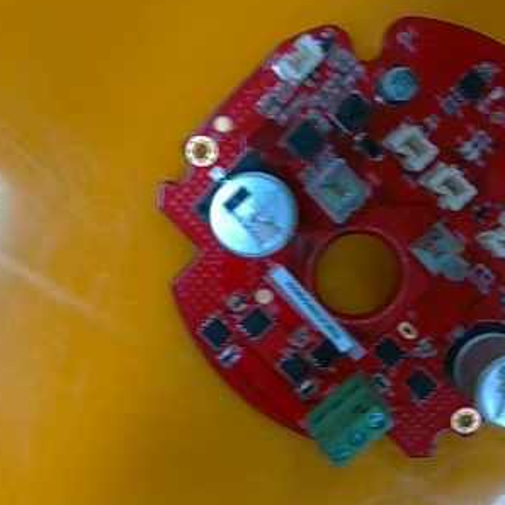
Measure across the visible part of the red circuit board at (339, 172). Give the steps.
True size ≈ 7.1 cm
Endpoints: (255, 70), (468, 329)
Size in the image = √((468 − 255)² + (329 − 70)²) = 335 px
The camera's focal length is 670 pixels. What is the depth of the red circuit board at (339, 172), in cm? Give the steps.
Depth = focal length × true size ÷ size in the image = 670 × 7.1 ÷ 335 = 14.2 cm
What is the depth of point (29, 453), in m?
0.150
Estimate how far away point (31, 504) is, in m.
0.152
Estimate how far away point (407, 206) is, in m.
0.139
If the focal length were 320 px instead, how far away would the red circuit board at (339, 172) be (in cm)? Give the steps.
Depth = focal length × true size ÷ size in the image = 320 × 7.1 ÷ 335 = 6.8 cm
